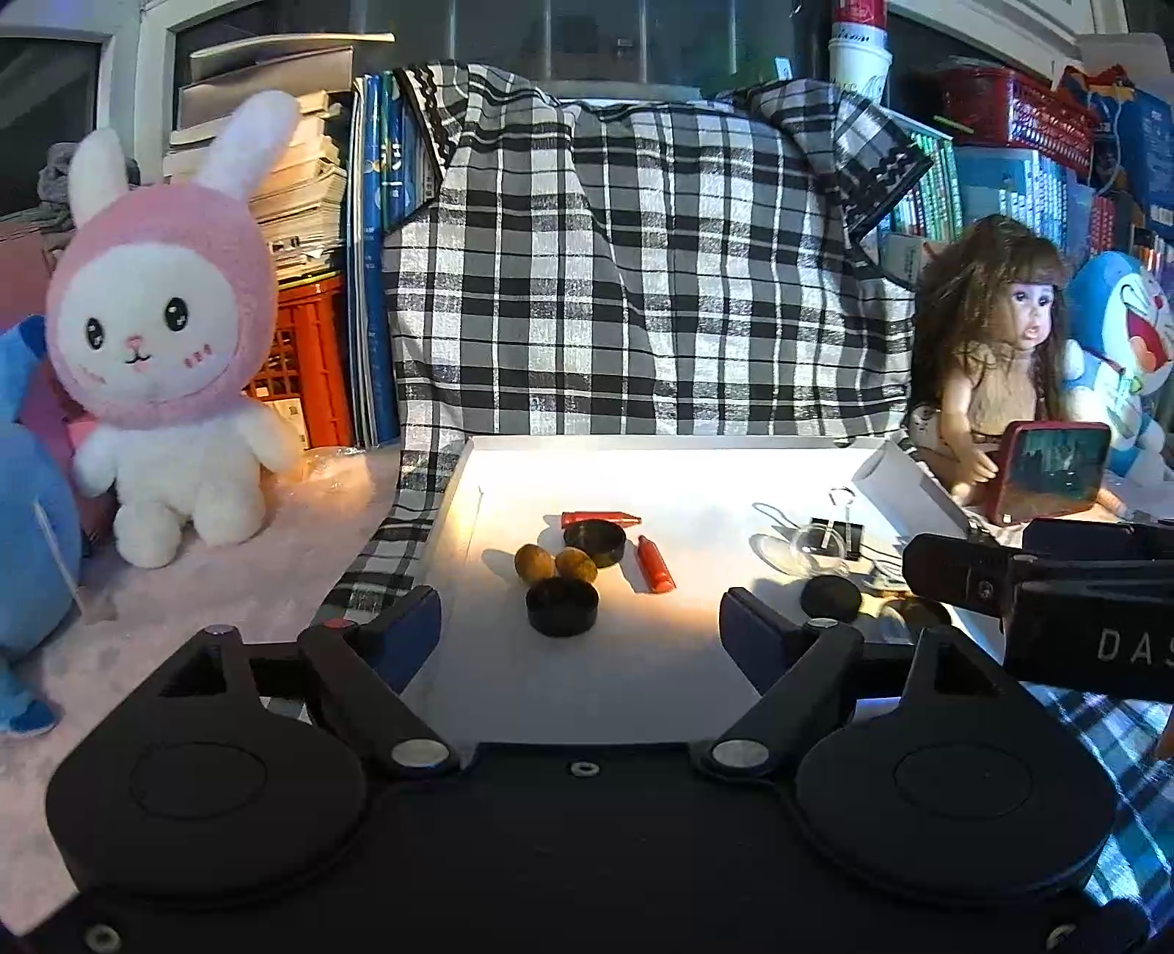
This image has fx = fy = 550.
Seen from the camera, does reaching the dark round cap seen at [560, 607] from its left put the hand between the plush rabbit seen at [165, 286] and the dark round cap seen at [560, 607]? yes
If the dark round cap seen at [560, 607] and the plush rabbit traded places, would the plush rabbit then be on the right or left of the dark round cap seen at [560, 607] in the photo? right
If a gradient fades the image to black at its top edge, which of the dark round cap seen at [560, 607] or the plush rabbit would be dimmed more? the plush rabbit
